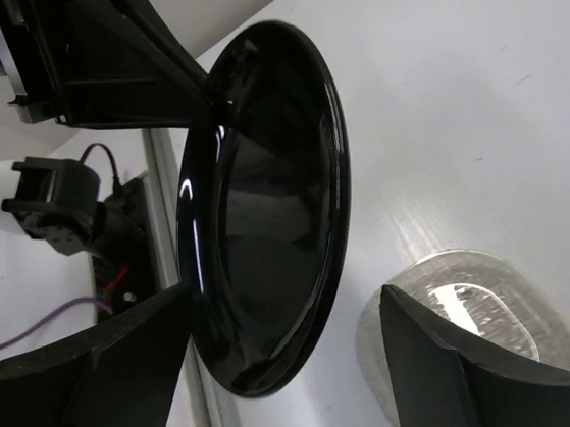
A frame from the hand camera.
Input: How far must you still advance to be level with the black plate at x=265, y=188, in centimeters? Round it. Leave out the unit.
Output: 5
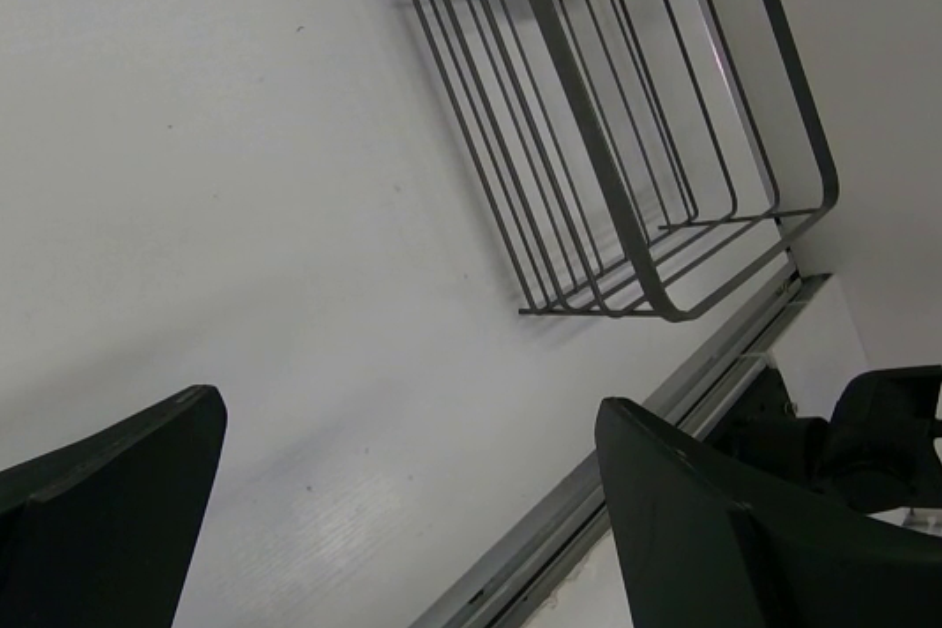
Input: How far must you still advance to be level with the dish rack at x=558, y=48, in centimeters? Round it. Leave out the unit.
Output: 20
